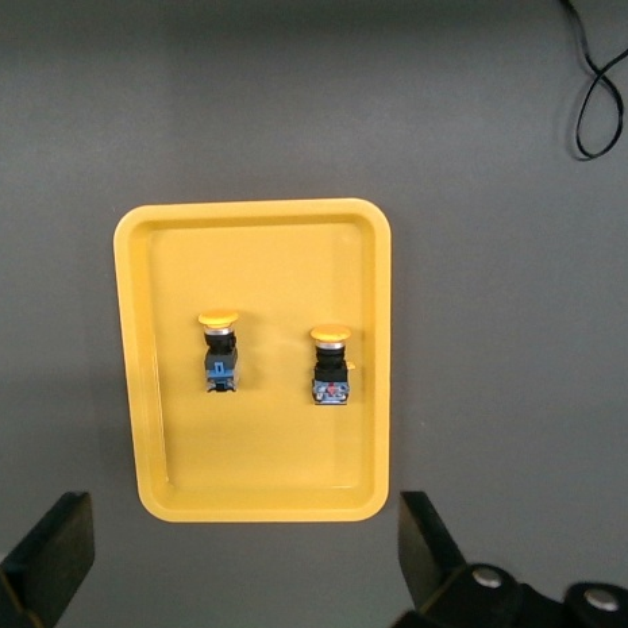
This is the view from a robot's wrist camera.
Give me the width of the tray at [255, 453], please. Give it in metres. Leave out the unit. 0.263
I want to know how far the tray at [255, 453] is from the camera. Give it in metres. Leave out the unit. 0.572
